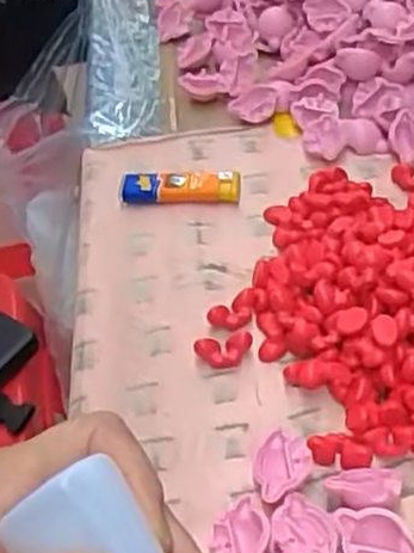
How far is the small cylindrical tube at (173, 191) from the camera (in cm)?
51.8
